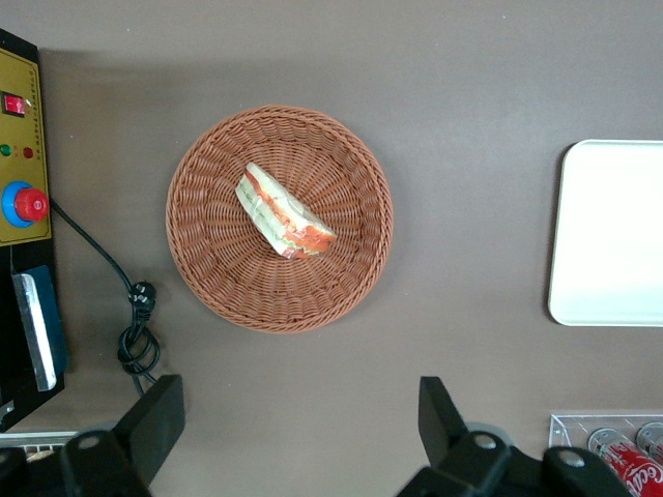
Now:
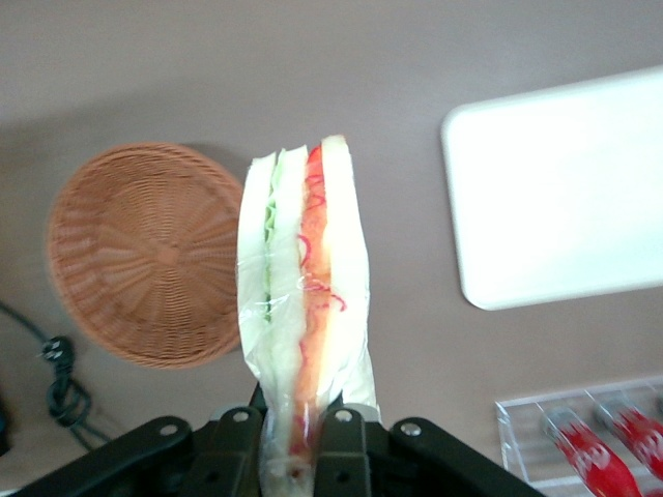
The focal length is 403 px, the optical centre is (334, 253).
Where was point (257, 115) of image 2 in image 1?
[397, 106]
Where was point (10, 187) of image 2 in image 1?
[133, 124]
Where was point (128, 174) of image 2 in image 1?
[265, 135]
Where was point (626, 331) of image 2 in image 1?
out of view
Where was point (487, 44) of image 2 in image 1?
[616, 87]
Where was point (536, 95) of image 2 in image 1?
[648, 142]
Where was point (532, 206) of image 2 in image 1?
[623, 239]
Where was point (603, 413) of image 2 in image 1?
[647, 438]
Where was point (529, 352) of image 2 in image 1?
[591, 371]
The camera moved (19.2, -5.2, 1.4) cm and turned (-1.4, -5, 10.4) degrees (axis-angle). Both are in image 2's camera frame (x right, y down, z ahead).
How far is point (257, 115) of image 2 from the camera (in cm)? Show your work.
Same point in image 1: (397, 106)
Lens distortion: small
With the camera's turn undone = (397, 106) rotated by (1.4, 5, -10.4) degrees = (405, 80)
Disparity in x = 405 − 257 = 148 px
Pixels from centre = 405 − 334 = 71 px
Depth = (focal length × move right − pixels from centre × move ahead) / disparity = (403 × 19.2 − 71 × 1.4) / 148 = (7737.6 − 99.4) / 148 = 7638.2 / 148 = 51.6 cm
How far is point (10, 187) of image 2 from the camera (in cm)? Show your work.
Same point in image 1: (133, 124)
Lens distortion: small
With the camera's turn undone = (133, 124) rotated by (1.4, 5, -10.4) degrees = (154, 153)
Disparity in x = 154 − 10 = 144 px
Pixels from centre = 154 − 334 = -180 px
Depth = (focal length × move right − pixels from centre × move ahead) / disparity = (403 × 19.2 − (-180) × 1.4) / 144 = (7737.6 − (-252)) / 144 = 7989.6 / 144 = 55.5 cm
